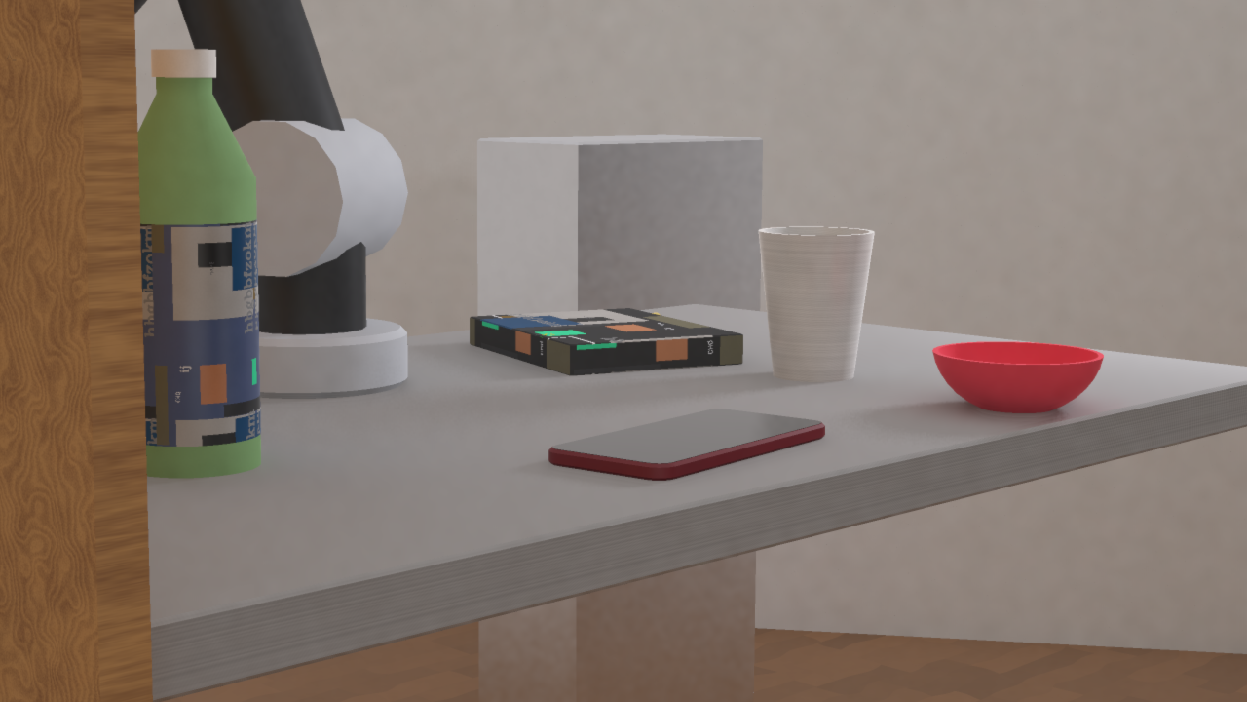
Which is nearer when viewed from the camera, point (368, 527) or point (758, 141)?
point (368, 527)

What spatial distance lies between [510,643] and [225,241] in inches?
87.38

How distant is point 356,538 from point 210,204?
7.75 inches

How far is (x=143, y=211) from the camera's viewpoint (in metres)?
0.917

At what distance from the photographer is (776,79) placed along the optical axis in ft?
12.437

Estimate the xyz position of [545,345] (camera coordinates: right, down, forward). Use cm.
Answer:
(-5.1, -0.3, 128.6)

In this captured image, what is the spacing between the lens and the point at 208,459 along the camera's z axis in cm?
93.3

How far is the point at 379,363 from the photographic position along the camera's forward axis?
46.41 inches

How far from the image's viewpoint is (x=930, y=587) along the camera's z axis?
152.44 inches

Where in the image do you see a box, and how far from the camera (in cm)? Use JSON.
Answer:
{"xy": [605, 341], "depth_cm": 126.8}

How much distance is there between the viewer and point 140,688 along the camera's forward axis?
675mm

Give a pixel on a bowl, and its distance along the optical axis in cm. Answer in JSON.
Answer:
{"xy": [1017, 379], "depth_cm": 110.2}

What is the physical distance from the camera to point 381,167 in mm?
1203

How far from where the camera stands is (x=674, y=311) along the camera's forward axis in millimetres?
1607

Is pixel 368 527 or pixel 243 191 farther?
pixel 243 191

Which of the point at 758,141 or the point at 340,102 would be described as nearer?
the point at 758,141

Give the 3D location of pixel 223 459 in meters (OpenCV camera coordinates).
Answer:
(-0.189, 0.051, 0.937)

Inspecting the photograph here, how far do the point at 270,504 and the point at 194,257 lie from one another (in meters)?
0.126

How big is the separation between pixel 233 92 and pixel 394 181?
0.113 meters
